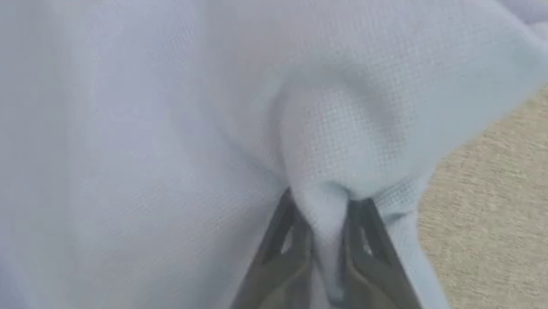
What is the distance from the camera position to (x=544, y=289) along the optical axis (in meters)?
0.202

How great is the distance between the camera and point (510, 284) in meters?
0.201

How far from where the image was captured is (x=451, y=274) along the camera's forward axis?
20.1cm

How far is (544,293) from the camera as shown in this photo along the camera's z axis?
7.94 inches

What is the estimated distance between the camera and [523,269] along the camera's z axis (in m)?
0.201

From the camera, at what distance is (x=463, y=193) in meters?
0.200

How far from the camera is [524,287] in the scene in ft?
0.661

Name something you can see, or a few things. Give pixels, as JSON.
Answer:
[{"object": "garment", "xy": [96, 102]}]
